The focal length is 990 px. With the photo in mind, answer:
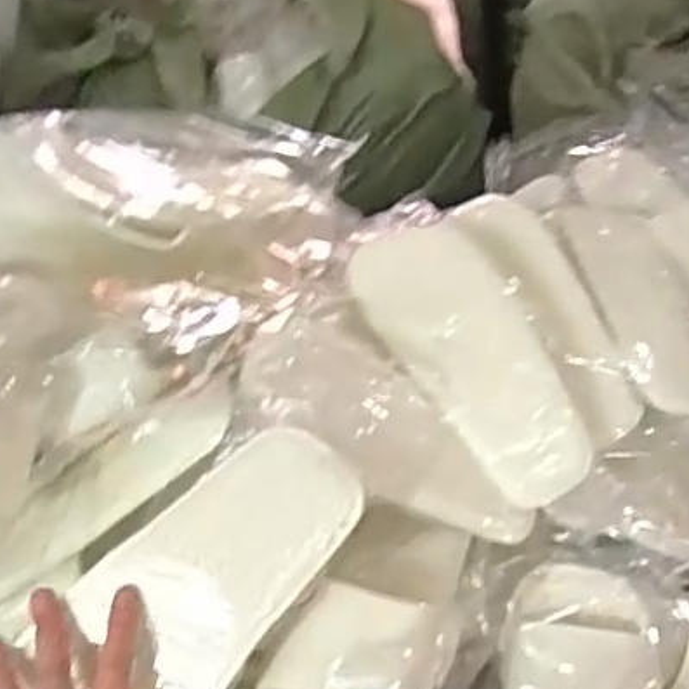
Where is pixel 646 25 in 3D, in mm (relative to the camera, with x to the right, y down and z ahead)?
(547, -578, 1738)

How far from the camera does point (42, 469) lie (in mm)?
665

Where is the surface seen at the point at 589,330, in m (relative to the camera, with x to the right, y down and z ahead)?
(0.194, -0.011, 0.762)

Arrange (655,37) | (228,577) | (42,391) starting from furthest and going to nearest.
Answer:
(655,37) > (42,391) > (228,577)

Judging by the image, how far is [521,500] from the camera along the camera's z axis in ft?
2.221

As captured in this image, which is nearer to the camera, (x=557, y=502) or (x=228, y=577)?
(x=228, y=577)

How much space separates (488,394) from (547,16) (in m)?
1.325

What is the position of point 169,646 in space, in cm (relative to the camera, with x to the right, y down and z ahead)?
(-9.7, 17.1, 57.4)

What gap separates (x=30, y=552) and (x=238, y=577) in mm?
153

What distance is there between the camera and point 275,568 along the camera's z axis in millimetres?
579

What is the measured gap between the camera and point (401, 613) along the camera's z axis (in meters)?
0.619

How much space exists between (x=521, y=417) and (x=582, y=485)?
0.072 meters

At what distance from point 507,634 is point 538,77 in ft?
4.674

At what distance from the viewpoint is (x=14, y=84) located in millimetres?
1866

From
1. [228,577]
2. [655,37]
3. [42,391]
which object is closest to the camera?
[228,577]

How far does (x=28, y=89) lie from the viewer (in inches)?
73.29

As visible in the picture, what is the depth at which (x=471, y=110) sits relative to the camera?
1994 mm

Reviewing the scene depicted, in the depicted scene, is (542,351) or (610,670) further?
(542,351)

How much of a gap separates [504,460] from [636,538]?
0.117 metres

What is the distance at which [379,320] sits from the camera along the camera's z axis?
0.716m

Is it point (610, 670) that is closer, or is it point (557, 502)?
point (610, 670)

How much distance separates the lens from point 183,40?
2010 mm

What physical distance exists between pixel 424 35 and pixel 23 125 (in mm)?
1210
